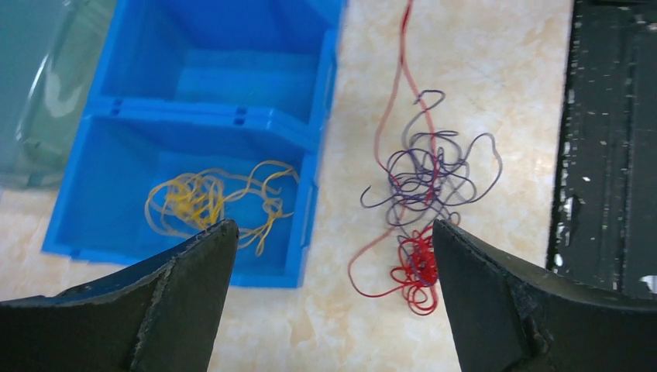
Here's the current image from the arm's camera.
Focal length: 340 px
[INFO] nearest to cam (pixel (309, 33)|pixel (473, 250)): pixel (473, 250)
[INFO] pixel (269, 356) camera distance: 14.6 inches
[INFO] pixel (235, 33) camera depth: 16.7 inches
